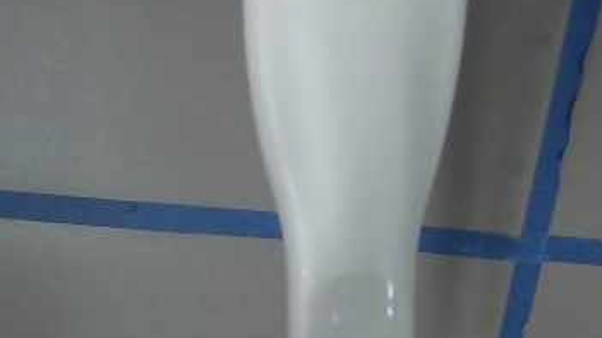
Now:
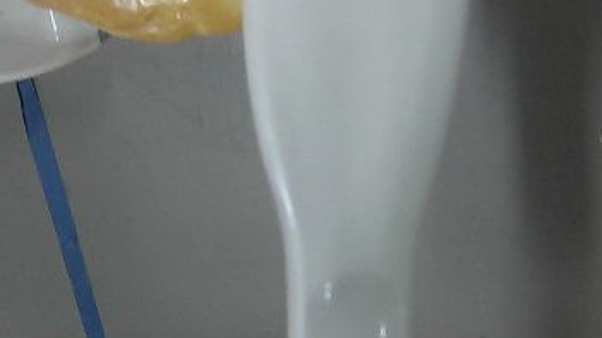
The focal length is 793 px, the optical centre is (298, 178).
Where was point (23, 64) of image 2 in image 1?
out of view
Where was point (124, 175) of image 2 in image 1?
out of view
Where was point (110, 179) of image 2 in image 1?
out of view
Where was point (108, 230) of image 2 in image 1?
out of view
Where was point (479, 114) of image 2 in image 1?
out of view
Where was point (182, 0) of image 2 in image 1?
out of view
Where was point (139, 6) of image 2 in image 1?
out of view
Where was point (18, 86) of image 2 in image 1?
out of view
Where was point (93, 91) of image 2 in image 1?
out of view
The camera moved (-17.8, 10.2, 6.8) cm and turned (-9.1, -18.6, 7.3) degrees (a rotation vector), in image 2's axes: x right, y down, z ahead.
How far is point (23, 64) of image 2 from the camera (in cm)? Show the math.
In image 1: out of view, so can't triangulate
Depth ≈ 29.5 cm
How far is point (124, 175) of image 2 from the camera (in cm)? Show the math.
In image 1: out of view, so can't triangulate
Depth ≈ 33.1 cm
